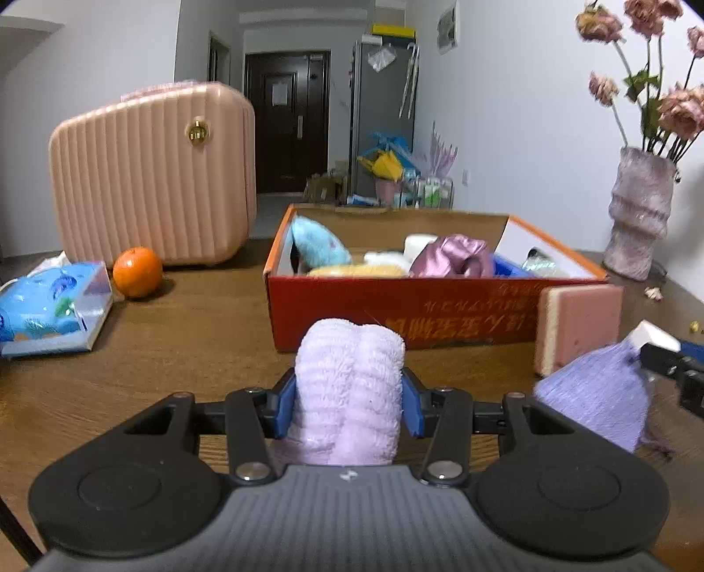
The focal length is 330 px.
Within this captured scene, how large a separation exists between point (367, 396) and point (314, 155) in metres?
4.656

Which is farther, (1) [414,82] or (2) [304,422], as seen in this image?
(1) [414,82]

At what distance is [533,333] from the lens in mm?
274

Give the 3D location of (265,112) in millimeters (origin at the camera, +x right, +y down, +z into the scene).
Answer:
(-1162, -2492, 3934)

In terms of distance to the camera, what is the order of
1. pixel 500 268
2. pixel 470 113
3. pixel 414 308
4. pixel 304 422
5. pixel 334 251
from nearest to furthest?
1. pixel 304 422
2. pixel 414 308
3. pixel 500 268
4. pixel 334 251
5. pixel 470 113

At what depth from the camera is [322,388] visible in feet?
0.404

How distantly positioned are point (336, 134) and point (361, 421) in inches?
183.89

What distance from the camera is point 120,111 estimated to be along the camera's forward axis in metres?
0.279

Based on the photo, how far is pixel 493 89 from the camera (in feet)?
4.147

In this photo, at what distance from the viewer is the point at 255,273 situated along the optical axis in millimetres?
395

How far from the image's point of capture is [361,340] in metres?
0.141

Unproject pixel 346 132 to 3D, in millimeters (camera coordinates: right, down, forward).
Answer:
(-61, -2251, 4195)

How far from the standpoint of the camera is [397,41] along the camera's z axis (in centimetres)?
227.9

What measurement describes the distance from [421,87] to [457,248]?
8.914ft

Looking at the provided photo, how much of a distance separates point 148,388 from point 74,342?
10.4 cm

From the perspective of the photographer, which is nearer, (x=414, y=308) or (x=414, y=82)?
(x=414, y=308)

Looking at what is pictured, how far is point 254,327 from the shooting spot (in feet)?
0.957

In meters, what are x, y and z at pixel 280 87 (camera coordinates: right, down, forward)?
(-0.960, -2.819, 3.779)

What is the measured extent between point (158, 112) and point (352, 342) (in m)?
0.356

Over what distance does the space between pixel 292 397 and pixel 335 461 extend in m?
0.030

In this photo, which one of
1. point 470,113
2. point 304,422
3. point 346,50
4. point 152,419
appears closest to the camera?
point 152,419

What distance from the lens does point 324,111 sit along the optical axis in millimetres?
4022
